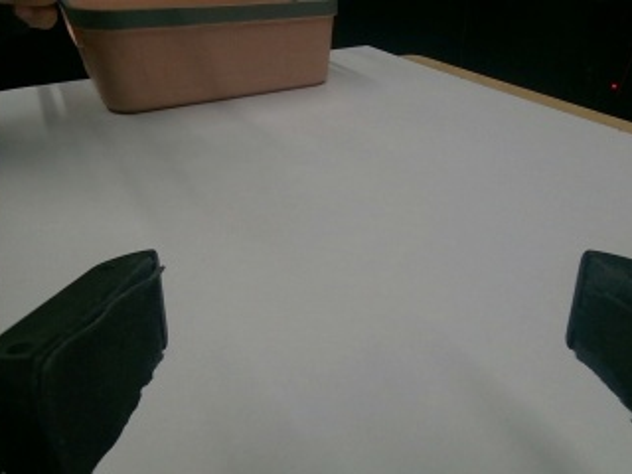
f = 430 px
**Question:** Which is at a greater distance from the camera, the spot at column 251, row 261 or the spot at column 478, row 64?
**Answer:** The spot at column 478, row 64

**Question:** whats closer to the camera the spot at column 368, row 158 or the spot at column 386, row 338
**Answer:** The spot at column 386, row 338

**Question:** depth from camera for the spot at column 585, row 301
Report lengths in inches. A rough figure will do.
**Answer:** 3 inches

